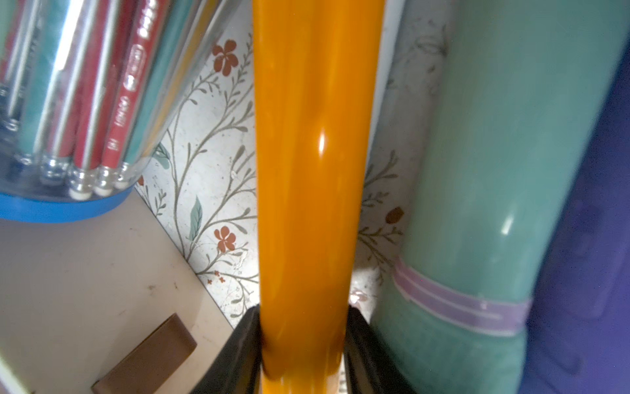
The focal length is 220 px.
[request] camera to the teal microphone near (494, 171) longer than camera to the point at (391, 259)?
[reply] No.
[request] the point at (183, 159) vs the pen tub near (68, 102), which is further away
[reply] The point at (183, 159).
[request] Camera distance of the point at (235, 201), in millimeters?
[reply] Approx. 123 mm.
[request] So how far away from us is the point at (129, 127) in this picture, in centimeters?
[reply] Approx. 8.1 cm.
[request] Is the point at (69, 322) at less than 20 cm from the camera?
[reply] Yes.
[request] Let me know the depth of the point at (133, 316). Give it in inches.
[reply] Approx. 4.4 in.
